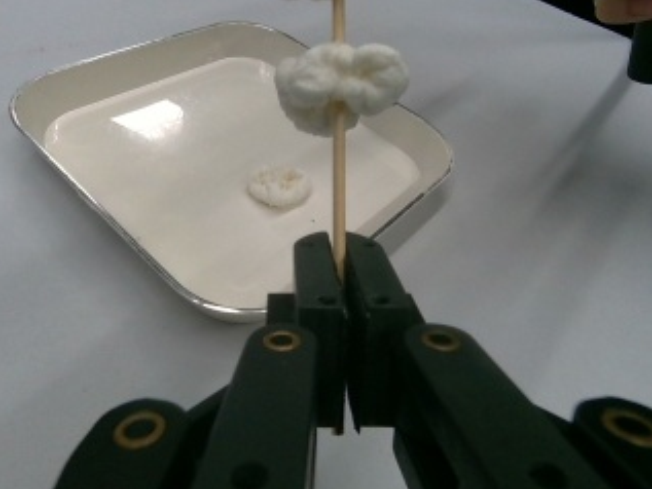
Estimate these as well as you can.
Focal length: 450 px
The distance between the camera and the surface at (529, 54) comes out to 36.1 cm.
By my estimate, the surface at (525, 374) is 16.6 cm from the camera.
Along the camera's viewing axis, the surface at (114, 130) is 19.2 cm out.
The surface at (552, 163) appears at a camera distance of 26.3 cm.
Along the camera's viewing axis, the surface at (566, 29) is 41.7 cm out.
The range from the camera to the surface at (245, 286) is 15.8 cm.
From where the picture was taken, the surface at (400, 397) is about 7.5 cm away.
